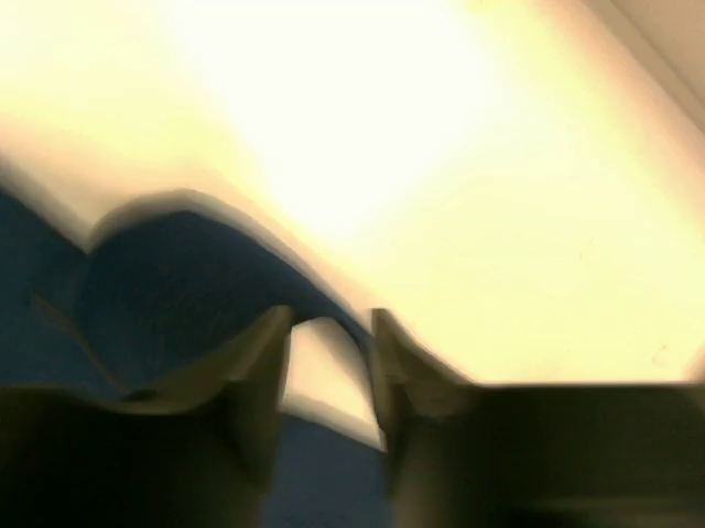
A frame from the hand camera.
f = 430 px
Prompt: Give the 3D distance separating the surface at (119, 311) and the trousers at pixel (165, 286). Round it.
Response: It's about 4 centimetres.

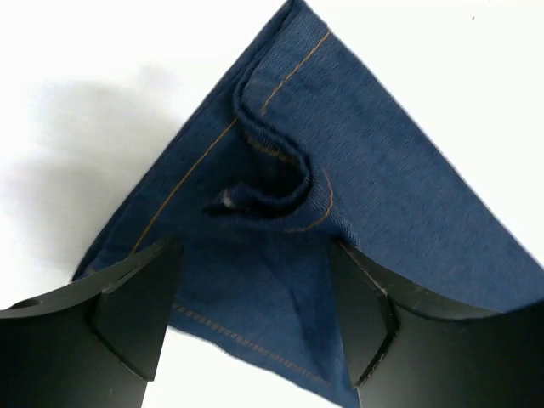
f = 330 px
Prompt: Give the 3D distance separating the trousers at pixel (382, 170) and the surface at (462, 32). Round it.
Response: It's about 8 centimetres.

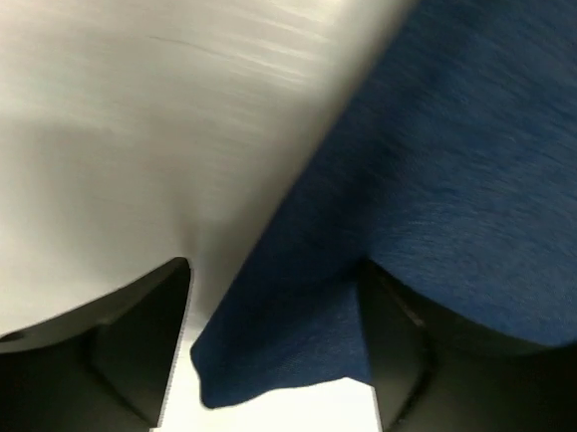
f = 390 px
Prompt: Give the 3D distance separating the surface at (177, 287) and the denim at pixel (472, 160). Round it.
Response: It's about 11 centimetres.

